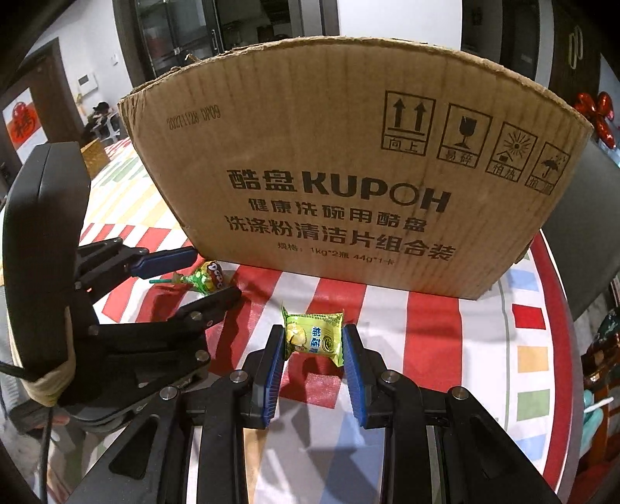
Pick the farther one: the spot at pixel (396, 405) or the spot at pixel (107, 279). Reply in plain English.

The more distant is the spot at pixel (107, 279).

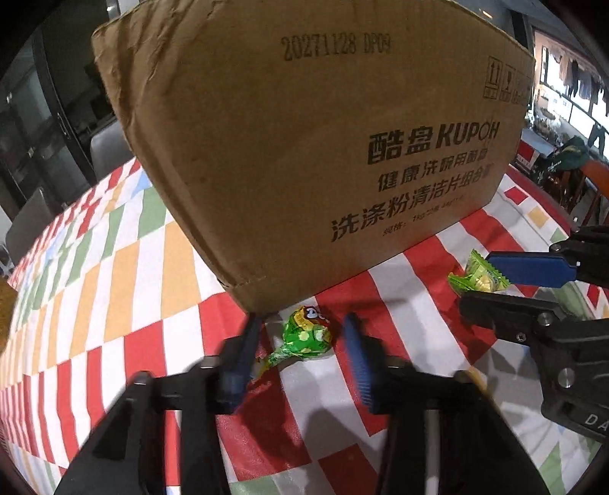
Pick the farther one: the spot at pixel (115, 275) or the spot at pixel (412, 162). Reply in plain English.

The more distant is the spot at pixel (115, 275).

